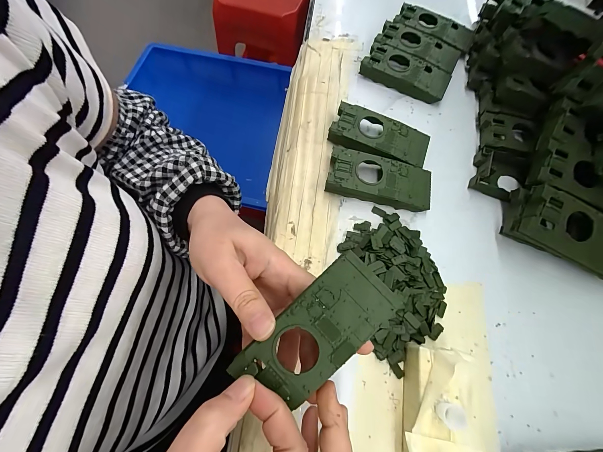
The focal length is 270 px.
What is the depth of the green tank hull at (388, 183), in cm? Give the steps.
Edges: (329, 168), (430, 192)
True size ≈ 10.5 cm
Size in pixels = √((430 - 329)² + (192 - 168)²) = 104 px
Distance from the camera = focal length × true size / size in pixels = 270 × 10.5 / 104 = 27.3 cm
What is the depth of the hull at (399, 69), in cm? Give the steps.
Edges: (364, 57), (445, 91)
True size ≈ 10.8 cm
Size in pixels = √((445 - 364)² + (91 - 57)²) = 88 px
Distance from the camera = focal length × true size / size in pixels = 270 × 10.8 / 88 = 33.1 cm
